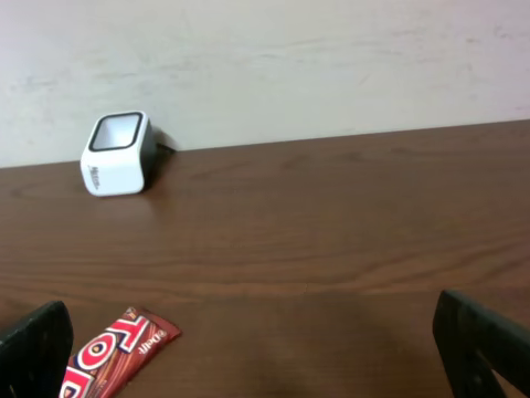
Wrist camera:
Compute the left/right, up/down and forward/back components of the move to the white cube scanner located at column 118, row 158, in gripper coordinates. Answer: left by 17.2 centimetres; down by 7.9 centimetres; forward by 38.0 centimetres
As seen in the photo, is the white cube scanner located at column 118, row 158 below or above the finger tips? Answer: above
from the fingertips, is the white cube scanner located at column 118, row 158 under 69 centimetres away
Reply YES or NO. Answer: YES
